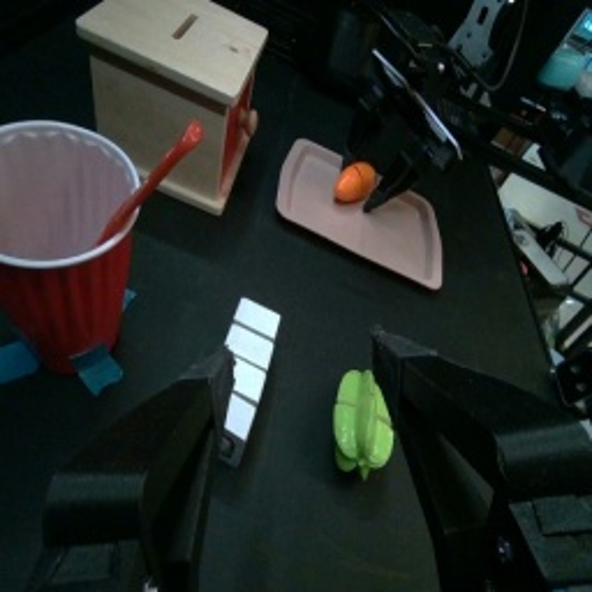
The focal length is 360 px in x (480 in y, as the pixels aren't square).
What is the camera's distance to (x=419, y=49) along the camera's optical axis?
399 millimetres

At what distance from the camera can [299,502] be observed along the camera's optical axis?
29.0cm

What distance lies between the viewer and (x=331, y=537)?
284 millimetres

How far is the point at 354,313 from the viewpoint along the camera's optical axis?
0.419 meters

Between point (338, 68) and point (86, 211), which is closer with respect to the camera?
point (86, 211)

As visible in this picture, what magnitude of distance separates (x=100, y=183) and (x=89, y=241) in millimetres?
43

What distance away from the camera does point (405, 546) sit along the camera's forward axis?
296mm

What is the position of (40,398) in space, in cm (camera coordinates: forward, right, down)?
(27.5, -19.7, 5.8)

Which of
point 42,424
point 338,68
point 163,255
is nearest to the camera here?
point 42,424

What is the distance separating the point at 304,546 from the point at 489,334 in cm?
33.2

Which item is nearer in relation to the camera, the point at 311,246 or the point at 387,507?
the point at 387,507

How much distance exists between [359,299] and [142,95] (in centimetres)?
28.8

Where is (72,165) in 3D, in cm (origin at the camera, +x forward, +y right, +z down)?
(26.9, -16.8, -7.5)

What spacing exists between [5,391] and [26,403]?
0.017 m

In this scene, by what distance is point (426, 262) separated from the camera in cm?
50.6

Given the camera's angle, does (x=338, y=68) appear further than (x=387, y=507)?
Yes

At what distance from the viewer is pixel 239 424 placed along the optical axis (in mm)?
268

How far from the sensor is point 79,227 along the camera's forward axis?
0.952 ft

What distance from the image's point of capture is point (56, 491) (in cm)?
6.2

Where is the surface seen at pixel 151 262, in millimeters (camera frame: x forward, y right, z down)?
(372, -150, -28)

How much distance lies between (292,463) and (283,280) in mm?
162

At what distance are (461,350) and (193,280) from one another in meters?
0.321

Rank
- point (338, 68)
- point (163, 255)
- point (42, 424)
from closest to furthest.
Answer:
point (42, 424), point (163, 255), point (338, 68)
